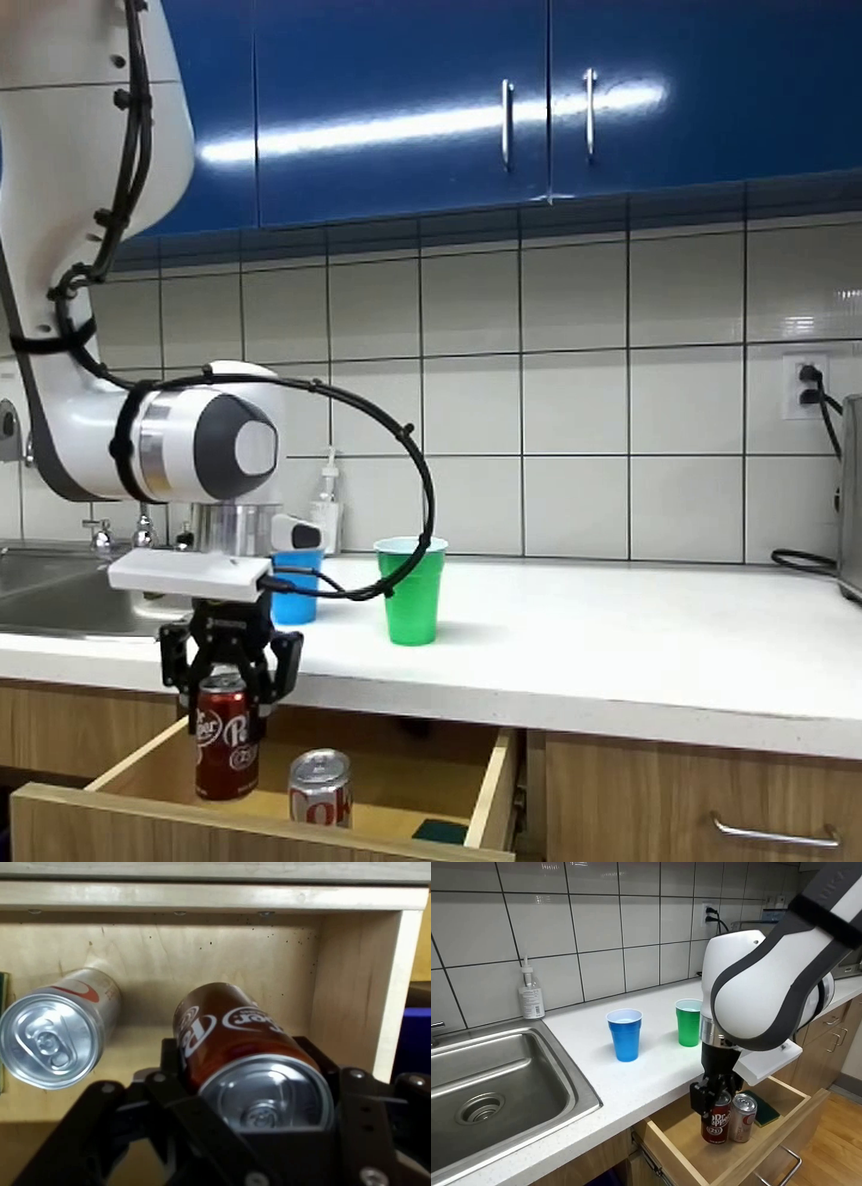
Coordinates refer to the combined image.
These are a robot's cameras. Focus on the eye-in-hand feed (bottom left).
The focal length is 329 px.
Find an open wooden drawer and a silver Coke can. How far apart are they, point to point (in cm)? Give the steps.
Open wooden drawer: at (154, 895), depth: about 17.3 cm
Silver Coke can: at (59, 1029), depth: about 17.8 cm
Offset across the image: about 8.7 cm
Depth offset = 17.8 - 17.3 = 0.5 cm
Distance = sqrt(offset across the image^2 + depth offset^2) = sqrt(8.7^2 + 0.5^2) = 8.7 cm
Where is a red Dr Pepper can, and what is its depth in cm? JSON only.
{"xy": [248, 1051], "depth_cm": 12.2}
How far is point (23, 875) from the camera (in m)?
0.162
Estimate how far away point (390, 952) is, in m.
0.192
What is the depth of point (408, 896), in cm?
18.1
